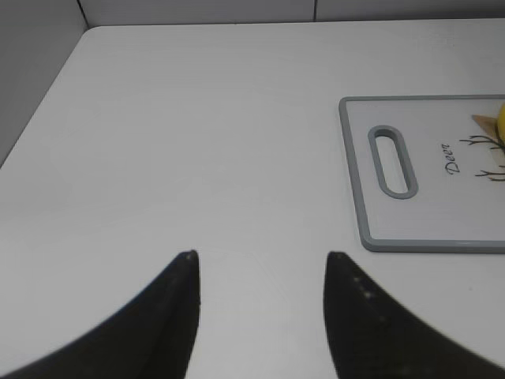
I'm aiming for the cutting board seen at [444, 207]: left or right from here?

right

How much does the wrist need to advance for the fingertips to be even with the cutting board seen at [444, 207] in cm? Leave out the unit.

26.8

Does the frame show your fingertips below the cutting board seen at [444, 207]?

yes

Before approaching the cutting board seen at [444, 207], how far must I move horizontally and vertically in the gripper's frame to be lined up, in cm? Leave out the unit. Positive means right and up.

19.3, -9.8

